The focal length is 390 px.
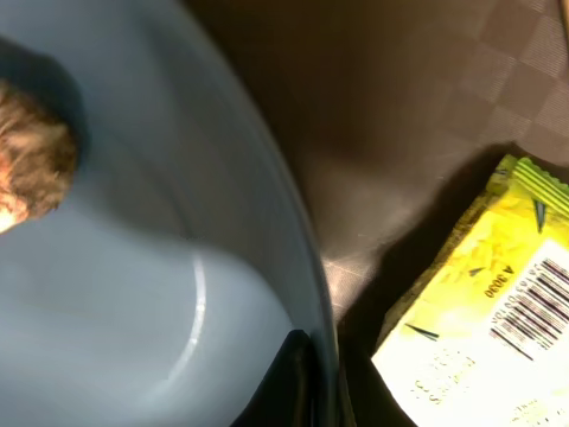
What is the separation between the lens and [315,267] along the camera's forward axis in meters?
0.112

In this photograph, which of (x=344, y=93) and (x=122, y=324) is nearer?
(x=344, y=93)

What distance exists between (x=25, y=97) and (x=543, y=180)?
0.451 feet

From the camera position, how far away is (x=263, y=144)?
10.8cm

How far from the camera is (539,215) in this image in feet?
0.303

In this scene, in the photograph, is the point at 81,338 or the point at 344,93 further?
the point at 81,338

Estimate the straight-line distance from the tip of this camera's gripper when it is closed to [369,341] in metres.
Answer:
0.036

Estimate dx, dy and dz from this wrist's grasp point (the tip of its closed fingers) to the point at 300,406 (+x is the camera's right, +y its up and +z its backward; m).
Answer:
(-0.006, 0.001, 0.030)

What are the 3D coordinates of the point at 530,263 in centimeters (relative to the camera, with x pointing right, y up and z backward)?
(6.2, -1.3, -9.2)

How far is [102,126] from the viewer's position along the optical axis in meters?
0.113

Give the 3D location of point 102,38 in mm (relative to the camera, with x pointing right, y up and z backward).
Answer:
(-47, 46, -106)

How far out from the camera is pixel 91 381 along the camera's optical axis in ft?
0.452

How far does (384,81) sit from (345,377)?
0.076m

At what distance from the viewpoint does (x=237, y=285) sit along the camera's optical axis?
0.391 feet

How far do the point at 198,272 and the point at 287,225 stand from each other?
0.107ft

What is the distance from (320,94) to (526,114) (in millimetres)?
58

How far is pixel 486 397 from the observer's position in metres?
0.097

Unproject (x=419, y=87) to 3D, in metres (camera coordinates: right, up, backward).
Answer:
(0.037, 0.035, -0.102)

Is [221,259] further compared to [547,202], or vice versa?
[221,259]

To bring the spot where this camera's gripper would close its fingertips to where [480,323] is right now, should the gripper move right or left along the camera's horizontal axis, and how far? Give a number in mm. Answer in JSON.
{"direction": "right", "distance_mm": 42}

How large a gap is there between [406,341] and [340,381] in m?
0.035

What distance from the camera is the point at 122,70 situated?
10.8 cm

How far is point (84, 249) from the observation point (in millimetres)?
123

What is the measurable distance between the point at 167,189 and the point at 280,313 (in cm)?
4.9

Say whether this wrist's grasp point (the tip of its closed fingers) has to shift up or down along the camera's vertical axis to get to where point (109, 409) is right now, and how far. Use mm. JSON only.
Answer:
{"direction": "down", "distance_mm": 35}
